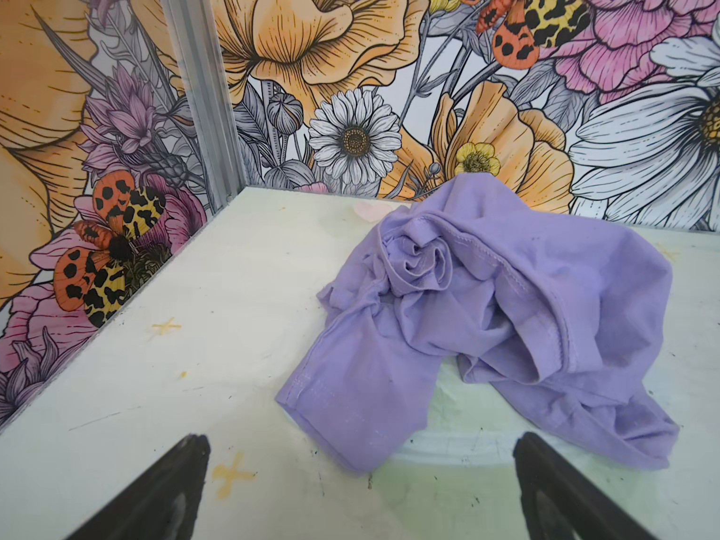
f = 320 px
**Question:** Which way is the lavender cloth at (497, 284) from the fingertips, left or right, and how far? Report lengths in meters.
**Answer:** 0.090m right to line up with the lavender cloth at (497, 284).

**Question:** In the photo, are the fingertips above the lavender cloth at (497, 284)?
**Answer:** No.

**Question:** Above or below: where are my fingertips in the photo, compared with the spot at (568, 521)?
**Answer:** The fingertips appear above the spot at (568, 521) in the photo.

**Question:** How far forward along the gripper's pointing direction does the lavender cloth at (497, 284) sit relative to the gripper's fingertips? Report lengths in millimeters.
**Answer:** 120mm.

